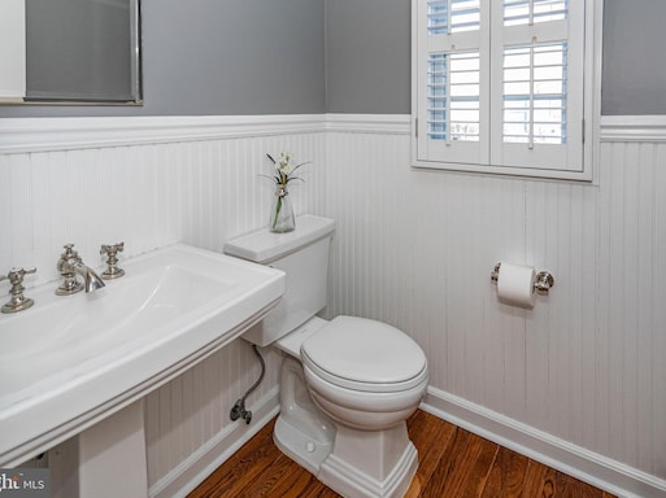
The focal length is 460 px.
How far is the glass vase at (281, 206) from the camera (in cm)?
181.2
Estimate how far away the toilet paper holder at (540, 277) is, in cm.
163.4
